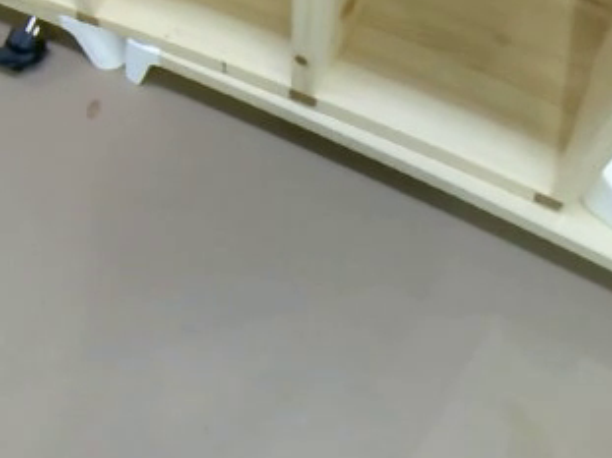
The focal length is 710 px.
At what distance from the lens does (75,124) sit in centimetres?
57.0

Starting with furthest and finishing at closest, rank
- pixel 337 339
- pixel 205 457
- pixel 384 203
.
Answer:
1. pixel 384 203
2. pixel 337 339
3. pixel 205 457

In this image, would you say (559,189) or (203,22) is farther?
(203,22)

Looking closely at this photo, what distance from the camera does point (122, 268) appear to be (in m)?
0.523

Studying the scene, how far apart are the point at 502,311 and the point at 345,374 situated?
12.8 centimetres

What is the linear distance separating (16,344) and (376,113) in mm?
312

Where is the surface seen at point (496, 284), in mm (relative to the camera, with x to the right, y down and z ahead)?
(144, 41, 525)

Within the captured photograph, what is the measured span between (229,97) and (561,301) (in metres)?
0.313

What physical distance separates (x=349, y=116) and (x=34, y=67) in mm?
293

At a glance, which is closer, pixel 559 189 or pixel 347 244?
pixel 559 189

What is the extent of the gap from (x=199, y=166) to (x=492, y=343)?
0.263 meters

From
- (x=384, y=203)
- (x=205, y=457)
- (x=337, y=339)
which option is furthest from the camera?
(x=384, y=203)

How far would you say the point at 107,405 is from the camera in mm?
483

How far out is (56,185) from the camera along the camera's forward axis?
549 mm

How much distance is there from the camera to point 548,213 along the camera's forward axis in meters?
0.489

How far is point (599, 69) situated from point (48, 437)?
0.481 meters

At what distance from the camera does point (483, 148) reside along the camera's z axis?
19.34 inches

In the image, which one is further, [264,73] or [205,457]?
[264,73]

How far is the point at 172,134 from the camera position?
0.567 meters

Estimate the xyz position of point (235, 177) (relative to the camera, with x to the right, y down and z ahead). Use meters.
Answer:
(-0.056, -0.040, 0.554)

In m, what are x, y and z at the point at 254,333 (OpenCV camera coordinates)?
(-0.037, 0.074, 0.506)

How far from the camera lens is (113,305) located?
0.512 m

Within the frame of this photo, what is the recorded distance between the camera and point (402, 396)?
49.0 cm
